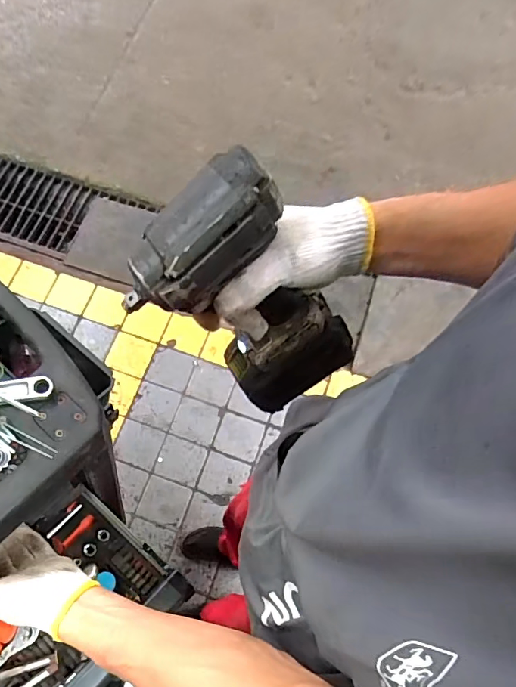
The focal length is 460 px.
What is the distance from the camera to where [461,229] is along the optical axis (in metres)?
0.47

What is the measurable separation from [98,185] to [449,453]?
2.12 meters

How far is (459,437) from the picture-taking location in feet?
0.95

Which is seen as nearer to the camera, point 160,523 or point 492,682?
point 492,682

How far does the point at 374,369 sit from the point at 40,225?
4.833ft

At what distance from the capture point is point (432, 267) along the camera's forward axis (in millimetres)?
491

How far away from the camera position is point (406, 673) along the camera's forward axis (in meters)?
0.23

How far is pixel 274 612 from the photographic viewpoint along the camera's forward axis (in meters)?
0.47

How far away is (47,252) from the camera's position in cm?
183.3

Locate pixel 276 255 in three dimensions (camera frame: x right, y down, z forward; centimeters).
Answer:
(0.5, -5.9, 41.1)

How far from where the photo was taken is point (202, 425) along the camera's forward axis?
1.57 m

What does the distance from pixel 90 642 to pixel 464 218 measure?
490 mm

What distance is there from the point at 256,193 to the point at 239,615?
1.05m

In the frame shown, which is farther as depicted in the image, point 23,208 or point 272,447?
point 23,208

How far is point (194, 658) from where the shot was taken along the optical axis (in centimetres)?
32.9

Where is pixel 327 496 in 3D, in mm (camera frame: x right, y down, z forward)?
(52, 126, 371)

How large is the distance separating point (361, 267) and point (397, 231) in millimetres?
36

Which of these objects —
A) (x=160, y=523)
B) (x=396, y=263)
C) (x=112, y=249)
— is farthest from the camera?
(x=112, y=249)

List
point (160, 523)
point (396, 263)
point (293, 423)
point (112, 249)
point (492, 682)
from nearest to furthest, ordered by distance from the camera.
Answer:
1. point (492, 682)
2. point (396, 263)
3. point (293, 423)
4. point (160, 523)
5. point (112, 249)

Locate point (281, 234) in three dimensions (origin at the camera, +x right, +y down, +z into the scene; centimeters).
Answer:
(0.8, -7.5, 42.1)

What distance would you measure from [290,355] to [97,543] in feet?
1.23

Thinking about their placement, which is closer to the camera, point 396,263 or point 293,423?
point 396,263

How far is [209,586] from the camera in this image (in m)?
1.29
